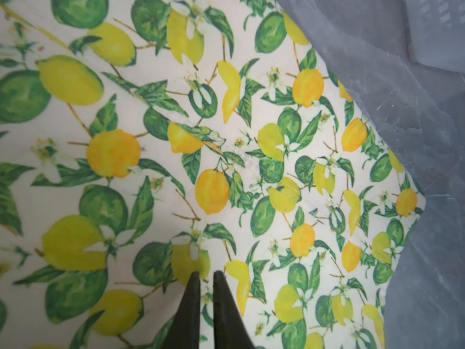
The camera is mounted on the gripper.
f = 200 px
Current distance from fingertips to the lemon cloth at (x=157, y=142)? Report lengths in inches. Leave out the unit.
3

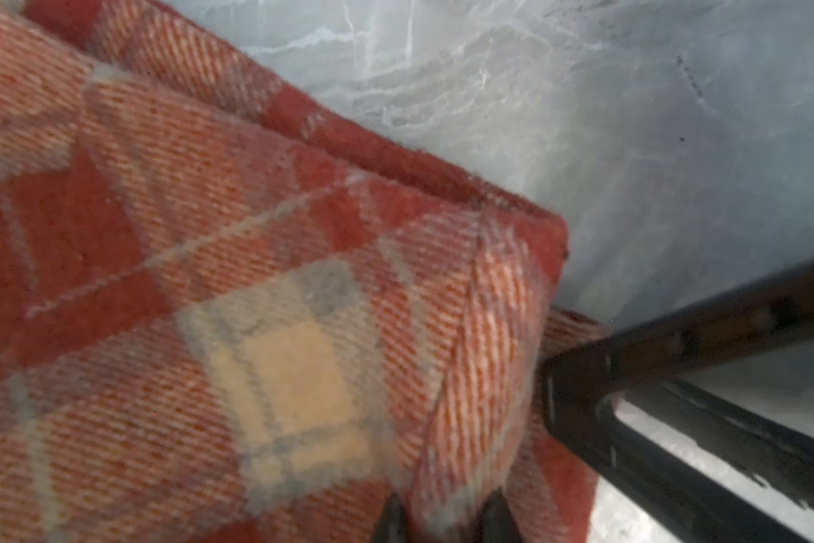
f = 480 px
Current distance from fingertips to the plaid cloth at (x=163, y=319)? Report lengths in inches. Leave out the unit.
3

